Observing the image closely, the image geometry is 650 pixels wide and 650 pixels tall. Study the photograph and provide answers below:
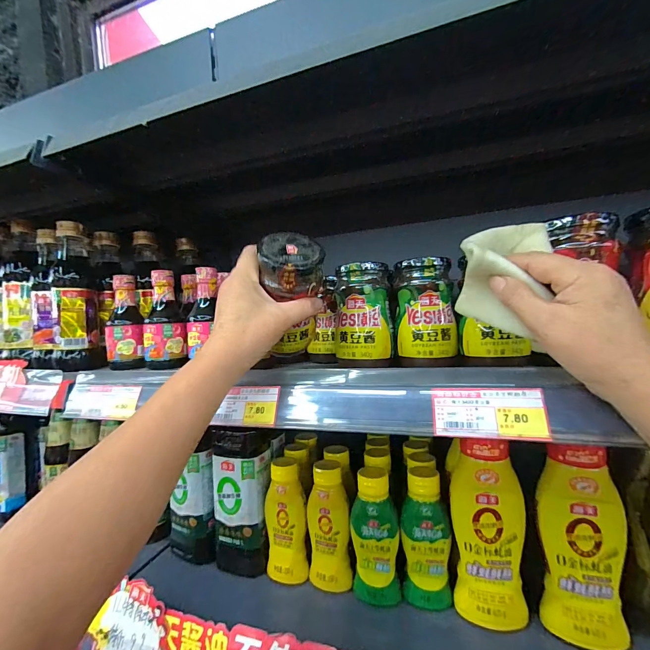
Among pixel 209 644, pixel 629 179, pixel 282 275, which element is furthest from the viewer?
pixel 629 179

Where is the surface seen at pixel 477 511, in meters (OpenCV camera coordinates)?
(0.177, 0.216, 0.390)

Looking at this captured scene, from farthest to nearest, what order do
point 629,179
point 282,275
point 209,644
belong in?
point 629,179 > point 209,644 > point 282,275

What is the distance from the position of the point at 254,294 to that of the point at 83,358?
15.84 inches

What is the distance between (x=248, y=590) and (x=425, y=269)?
0.504 metres

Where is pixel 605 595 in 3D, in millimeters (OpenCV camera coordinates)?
(295, 284, 353)

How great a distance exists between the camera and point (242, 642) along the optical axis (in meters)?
0.358

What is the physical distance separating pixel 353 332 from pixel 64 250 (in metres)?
0.504

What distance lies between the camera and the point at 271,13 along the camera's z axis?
66.6 cm

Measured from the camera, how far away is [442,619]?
39.7 cm

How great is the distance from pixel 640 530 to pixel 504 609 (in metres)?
0.188

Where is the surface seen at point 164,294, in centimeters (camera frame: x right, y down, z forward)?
(-24.5, -4.7, 51.3)

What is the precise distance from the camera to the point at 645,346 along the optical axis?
0.644 ft

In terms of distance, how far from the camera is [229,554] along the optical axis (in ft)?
1.596

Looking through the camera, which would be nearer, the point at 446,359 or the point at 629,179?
the point at 446,359

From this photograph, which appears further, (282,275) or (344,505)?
(344,505)

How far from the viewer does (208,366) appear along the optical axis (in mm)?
271

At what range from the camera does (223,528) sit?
48.9 centimetres

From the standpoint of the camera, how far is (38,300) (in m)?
0.563

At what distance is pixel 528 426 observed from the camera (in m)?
0.244

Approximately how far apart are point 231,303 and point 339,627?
1.431 feet

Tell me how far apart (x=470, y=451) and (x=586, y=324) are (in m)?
0.237

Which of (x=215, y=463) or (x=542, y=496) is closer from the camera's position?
(x=542, y=496)
